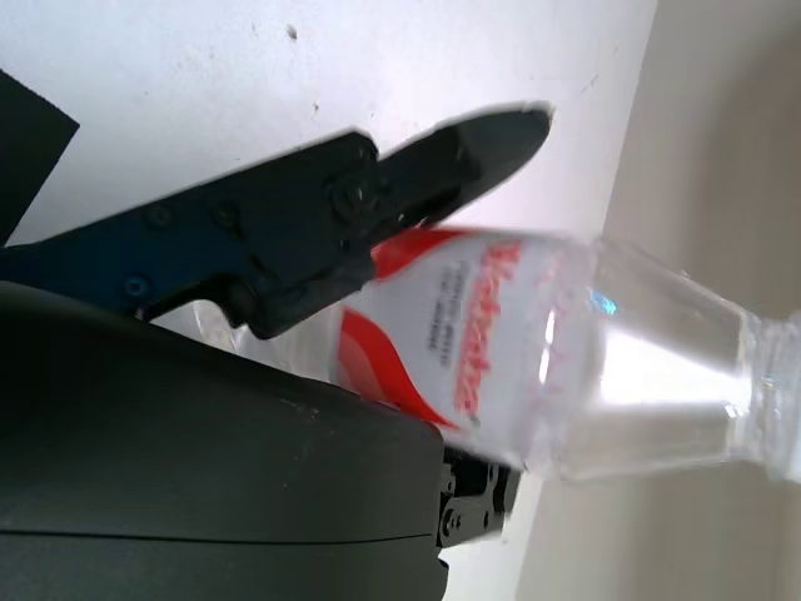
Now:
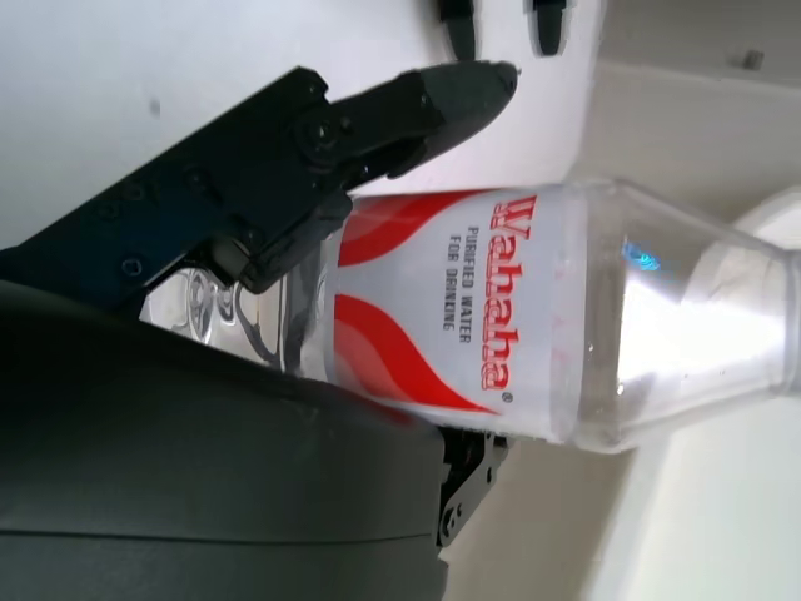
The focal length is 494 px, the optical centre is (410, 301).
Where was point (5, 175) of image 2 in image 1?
[195, 134]
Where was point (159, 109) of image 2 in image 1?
[294, 33]
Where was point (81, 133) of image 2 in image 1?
[240, 74]
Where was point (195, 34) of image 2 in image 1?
out of view
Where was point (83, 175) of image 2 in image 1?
[252, 121]
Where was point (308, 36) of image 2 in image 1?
out of view
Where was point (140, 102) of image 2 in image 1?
[277, 28]
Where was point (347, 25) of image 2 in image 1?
out of view
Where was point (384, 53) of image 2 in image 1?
out of view
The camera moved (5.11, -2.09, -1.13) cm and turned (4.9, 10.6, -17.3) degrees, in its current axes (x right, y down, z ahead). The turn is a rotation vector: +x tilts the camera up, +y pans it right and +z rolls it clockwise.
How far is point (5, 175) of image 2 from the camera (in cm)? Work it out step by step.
In image 1: (195, 134)
Lens distortion: small
Without the rotation = (195, 134) rotated by (-4.9, -10.6, 17.3) degrees = (146, 93)
Shift in x = 146 - 5 = 141 px
Pixels from centre = 146 - 410 = -264 px
Depth = (focal length · move right - pixels from centre · move ahead) / shift = (494 · 5.11 - (-264) · (-1.13)) / 141 = (2524.34 - 298.32) / 141 = 2226.02 / 141 = 15.8 cm
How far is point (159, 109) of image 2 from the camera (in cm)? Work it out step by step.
In image 1: (294, 33)
Lens distortion: small
Without the rotation = (294, 33) rotated by (-4.9, -10.6, 17.3) degrees = (283, 39)
Shift in x = 283 - 159 = 124 px
Pixels from centre = 283 - 410 = -127 px
Depth = (focal length · move right - pixels from centre · move ahead) / shift = (494 · 5.11 - (-127) · (-1.13)) / 124 = (2524.34 - 143.51) / 124 = 2380.83 / 124 = 19.2 cm
